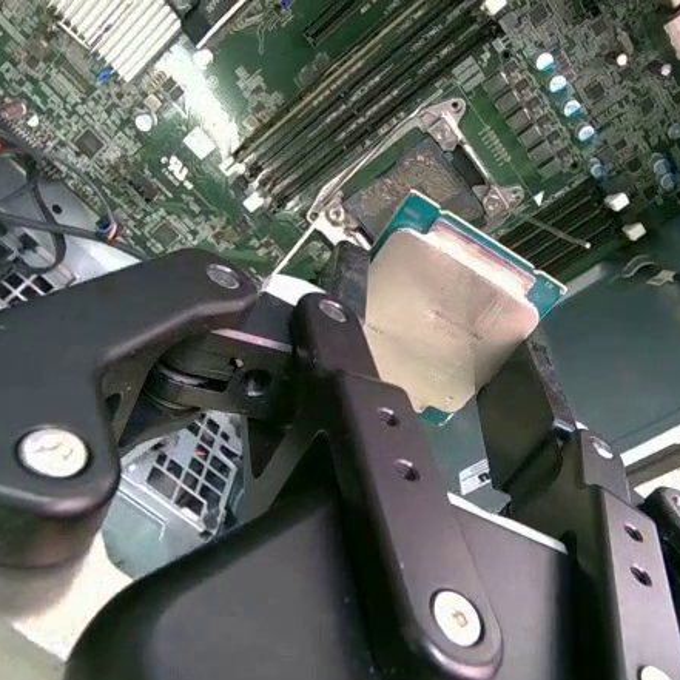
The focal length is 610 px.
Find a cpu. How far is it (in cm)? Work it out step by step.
Location: (441, 319)
Edge pixels: (367, 265), (505, 357)
Span in pixels = √((505 − 367)² + (357 − 265)²) = 166 px
Physical span ≈ 4.1 cm
Depth = focal length × physical span ÷ span in pixels = 610 × 4.1 ÷ 166 = 15.1 cm
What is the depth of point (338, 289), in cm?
12.8
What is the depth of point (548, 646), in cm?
7.4
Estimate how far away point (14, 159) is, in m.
0.326
